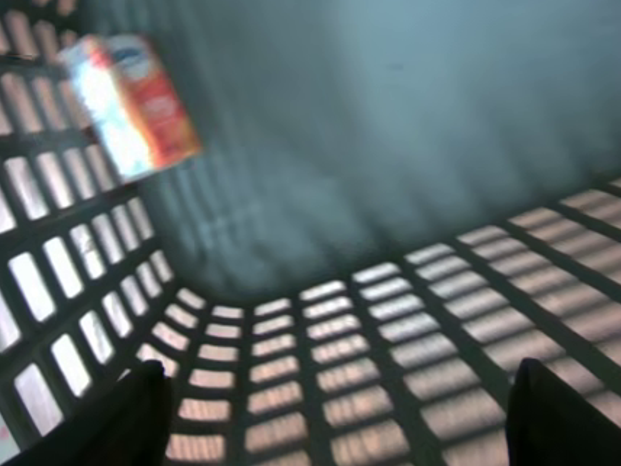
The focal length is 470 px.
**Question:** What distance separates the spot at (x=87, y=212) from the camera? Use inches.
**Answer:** 9.0 in

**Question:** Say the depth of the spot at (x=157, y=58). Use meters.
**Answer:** 0.282 m

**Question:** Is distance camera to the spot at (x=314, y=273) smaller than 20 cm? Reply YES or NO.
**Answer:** NO

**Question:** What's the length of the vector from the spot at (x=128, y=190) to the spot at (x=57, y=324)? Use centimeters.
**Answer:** 11.4 cm

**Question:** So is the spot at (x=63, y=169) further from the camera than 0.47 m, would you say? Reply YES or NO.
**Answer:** NO

